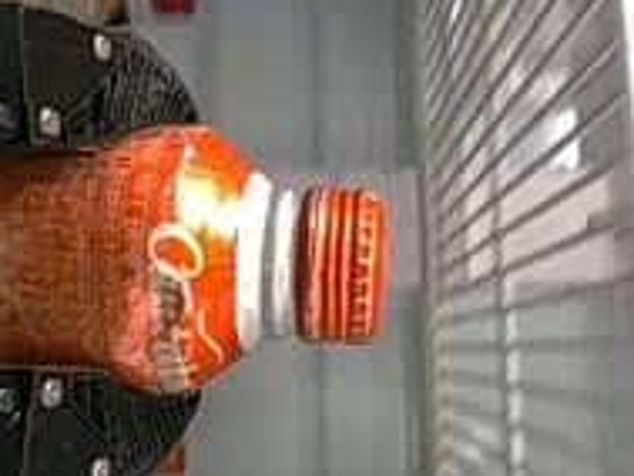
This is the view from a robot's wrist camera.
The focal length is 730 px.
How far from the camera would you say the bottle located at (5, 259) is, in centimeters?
It's roughly 15.6 cm from the lens.
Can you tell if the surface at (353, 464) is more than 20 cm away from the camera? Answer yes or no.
Yes.
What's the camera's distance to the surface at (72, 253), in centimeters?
The surface at (72, 253) sits about 15.2 cm away.
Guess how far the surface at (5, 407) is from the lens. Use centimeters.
That's 13.0 cm.
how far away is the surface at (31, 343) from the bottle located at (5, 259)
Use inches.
0.7 in or so.
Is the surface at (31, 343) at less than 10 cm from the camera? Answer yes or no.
No.
